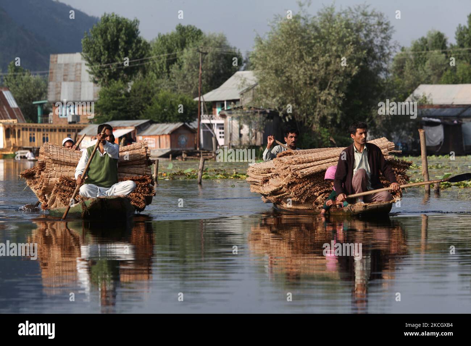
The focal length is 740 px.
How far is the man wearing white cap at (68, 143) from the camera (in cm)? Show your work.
Endpoints: (62, 146), (76, 146)
True span ≈ 30.0 cm
Span in the image = 76 − 62 = 14 px
Distance from the camera = focal length × true span / span in the image = 740 × 30.0 / 14 = 1585.7 cm
